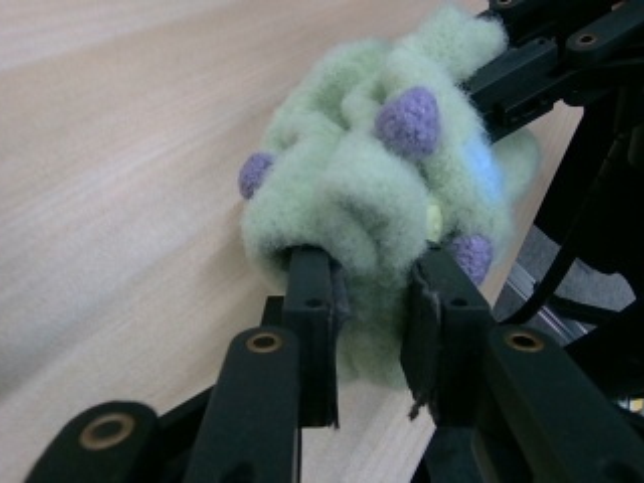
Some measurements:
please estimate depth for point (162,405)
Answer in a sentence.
Along the camera's viewing axis, point (162,405) is 0.12 meters out.
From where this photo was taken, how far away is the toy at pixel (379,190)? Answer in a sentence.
Seen from the camera, the toy at pixel (379,190) lies at a depth of 0.08 meters.
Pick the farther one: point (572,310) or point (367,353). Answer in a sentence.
For point (572,310) versus point (367,353), the deeper object is point (572,310).
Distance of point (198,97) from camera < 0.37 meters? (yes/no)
Yes
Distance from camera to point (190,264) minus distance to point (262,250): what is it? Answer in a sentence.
Along the optical axis, point (190,264) is offset behind point (262,250) by 0.04 meters.
